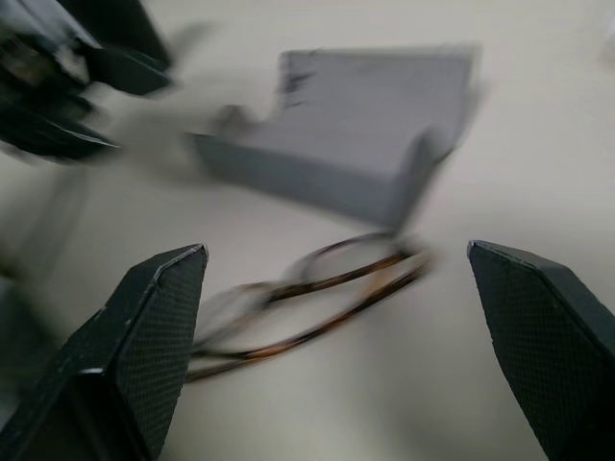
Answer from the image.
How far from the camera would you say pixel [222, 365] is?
0.181 metres

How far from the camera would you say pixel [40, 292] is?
0.256 metres

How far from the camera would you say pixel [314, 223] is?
0.217 metres

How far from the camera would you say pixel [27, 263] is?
0.280 metres

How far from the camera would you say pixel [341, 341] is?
0.170 metres

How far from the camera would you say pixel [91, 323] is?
0.063 metres

